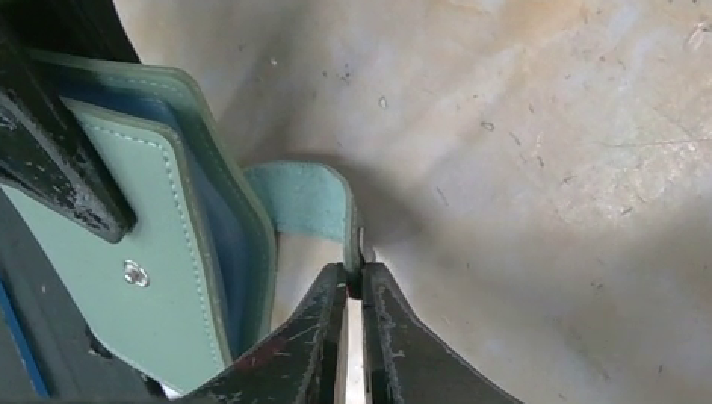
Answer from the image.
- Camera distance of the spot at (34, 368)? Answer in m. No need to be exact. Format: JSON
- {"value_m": 0.28}
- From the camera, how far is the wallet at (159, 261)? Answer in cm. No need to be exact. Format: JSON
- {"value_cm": 16}
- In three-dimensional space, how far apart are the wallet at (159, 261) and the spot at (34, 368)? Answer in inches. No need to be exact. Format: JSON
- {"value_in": 6}
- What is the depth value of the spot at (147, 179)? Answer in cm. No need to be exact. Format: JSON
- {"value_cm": 14}
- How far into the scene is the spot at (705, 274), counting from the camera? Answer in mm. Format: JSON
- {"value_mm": 119}
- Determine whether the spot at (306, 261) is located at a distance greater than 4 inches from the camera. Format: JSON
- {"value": true}
